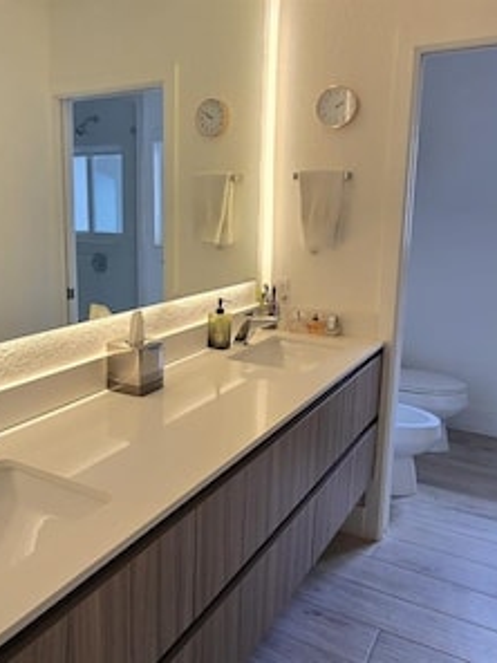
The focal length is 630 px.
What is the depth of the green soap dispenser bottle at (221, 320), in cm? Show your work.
Edges: (219, 297), (219, 350)
True size ≈ 20.0 cm
Size in the image = 350 - 297 = 53 px
Depth = focal length * true size / size in the image = 630 * 20.0 / 53 = 237.7 cm
